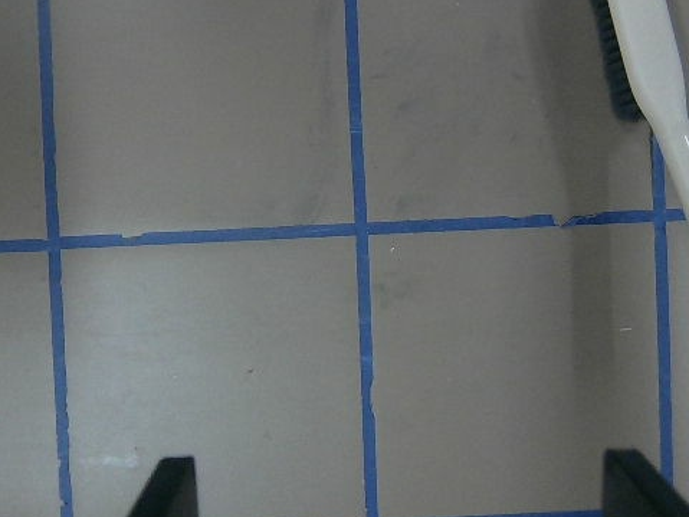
Prompt: I want to know how far the spot at pixel (423, 271) is from the camera.
a. 1006mm
b. 529mm
Response: b

Prompt: What's the camera depth reading for the spot at pixel (217, 154)?
a. 522mm
b. 147mm
c. 225mm
d. 342mm
Response: a

Prompt: Tell me the distance from the viewpoint to the spot at pixel (427, 251).
a. 217mm
b. 528mm
c. 339mm
Response: b

Prompt: What distance is the spot at pixel (363, 389) from the camera at?
a. 301mm
b. 536mm
c. 954mm
Response: b

